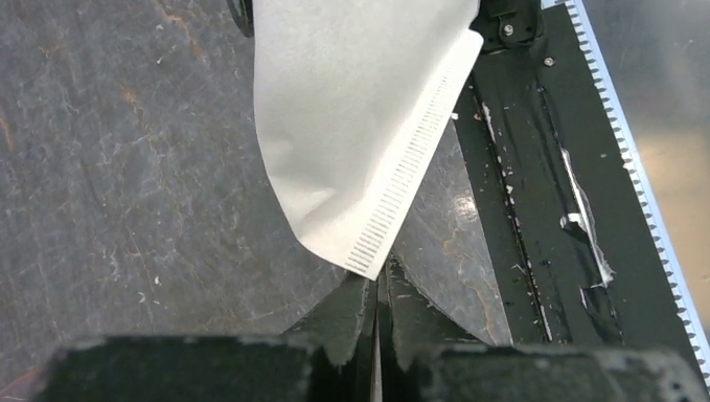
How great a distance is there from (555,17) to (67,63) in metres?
0.599

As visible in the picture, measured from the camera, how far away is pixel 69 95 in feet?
1.937

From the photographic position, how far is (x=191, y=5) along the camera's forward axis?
22.65 inches

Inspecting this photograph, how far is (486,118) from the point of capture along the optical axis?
455 millimetres

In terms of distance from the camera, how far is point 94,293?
0.520 m

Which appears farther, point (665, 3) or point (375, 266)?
point (665, 3)

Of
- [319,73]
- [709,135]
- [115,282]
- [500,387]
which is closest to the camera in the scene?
[500,387]

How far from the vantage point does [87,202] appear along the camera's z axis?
1.800ft

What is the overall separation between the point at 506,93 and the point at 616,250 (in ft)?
0.609

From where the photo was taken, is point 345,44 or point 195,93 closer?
point 345,44

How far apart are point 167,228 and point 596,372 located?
0.535 m

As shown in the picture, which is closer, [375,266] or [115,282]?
[375,266]

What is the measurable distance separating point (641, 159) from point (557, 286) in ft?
0.476

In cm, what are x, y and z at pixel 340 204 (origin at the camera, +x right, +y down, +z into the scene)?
(-0.4, 0.1, 12.4)

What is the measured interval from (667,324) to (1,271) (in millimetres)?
712

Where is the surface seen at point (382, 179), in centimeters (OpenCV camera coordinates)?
(0.8, -0.6, 12.9)

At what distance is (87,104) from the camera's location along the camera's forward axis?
0.580 meters

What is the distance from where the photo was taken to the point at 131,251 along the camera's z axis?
52.1cm

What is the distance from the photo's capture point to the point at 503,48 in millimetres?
462

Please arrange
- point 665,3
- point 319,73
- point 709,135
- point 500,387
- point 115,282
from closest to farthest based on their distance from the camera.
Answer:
point 500,387 → point 319,73 → point 709,135 → point 665,3 → point 115,282

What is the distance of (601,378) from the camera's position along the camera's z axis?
3.1 centimetres

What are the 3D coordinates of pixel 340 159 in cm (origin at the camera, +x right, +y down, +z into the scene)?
(-0.4, -1.1, 11.9)

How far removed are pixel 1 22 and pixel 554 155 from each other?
74.0cm
